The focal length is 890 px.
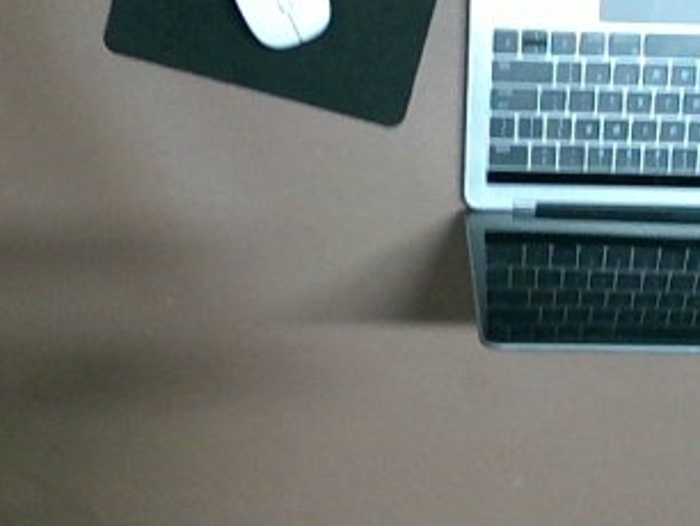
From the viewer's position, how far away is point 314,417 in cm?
64.3

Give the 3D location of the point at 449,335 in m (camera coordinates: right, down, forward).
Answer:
(0.070, 0.050, 0.622)

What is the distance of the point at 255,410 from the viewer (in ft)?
2.114

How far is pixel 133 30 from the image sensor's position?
23.22 inches

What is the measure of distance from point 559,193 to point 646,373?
146 millimetres

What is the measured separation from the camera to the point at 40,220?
24.59 inches

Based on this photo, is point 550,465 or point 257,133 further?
point 550,465

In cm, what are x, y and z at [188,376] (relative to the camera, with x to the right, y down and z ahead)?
(-11.4, 8.0, 64.2)

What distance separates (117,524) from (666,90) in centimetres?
49.9

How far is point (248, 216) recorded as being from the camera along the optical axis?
613mm

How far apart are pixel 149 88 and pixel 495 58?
0.758 ft

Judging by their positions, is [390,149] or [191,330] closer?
[390,149]

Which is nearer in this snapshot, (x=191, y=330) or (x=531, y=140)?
(x=531, y=140)

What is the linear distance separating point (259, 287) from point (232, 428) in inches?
4.24

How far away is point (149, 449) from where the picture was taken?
657mm

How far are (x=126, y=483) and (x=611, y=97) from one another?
0.440 m

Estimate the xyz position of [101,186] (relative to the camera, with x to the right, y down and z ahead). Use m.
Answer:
(-0.169, -0.053, 0.616)

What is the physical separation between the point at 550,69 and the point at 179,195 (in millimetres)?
263

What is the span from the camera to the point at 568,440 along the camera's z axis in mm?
633

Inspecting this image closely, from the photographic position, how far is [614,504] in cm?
64.1

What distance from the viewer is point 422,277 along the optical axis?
614 mm
